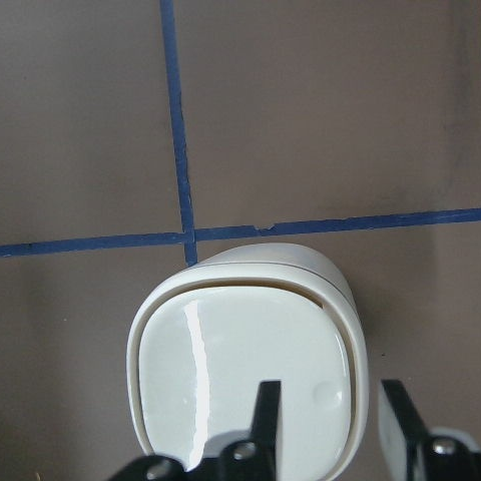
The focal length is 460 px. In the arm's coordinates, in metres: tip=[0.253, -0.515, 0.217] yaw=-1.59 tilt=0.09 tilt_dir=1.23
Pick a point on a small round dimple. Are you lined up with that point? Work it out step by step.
Small round dimple: pixel (328, 395)
Going straight down, the gripper lands at: (333, 345)
Gap right in the picture ≈ -0.002 m
Gap up in the picture ≈ -0.027 m
Picture right, in the arm's axes = (cos(yaw), sin(yaw)) = (cos(-1.59), sin(-1.59)) = (-0.019, -1.000)
Picture up, in the arm's axes = (-sin(yaw), cos(yaw)) = (1.000, -0.019)
Move = gap right * picture right + gap up * picture up = -0.002 * (-0.019, -1.000) + (-0.027) * (1.000, -0.019) = (-0.027, 0.003) m
Goal = tip + move = (0.253, -0.515) + (-0.027, 0.003) = (0.226, -0.512) m
Distance to move = sqrt((-0.027)^2 + 0.003^2) = 0.027 m
Lined up (within 0.02 m)? 0.027 >= 0.02, so no
